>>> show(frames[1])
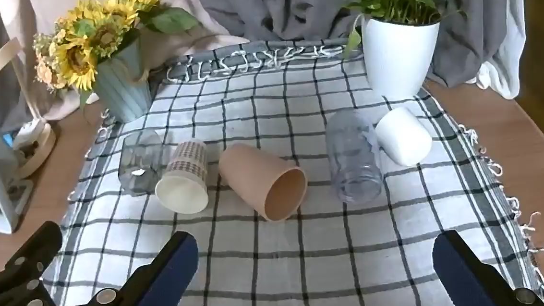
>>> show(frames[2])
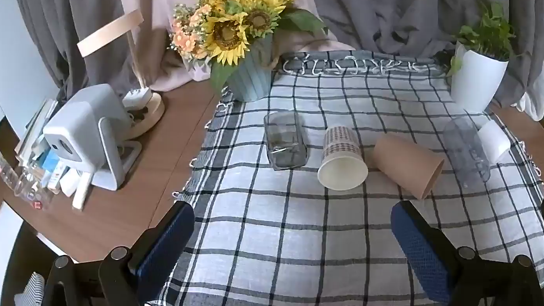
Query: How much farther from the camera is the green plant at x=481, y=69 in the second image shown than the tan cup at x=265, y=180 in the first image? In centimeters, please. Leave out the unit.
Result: 5.5
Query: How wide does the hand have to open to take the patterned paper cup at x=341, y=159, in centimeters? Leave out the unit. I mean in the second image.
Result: 6.3
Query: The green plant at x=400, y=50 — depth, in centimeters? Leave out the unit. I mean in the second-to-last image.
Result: 45.7
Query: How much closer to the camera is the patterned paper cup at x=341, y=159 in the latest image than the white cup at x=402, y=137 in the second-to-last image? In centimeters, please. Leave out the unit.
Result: 5.7
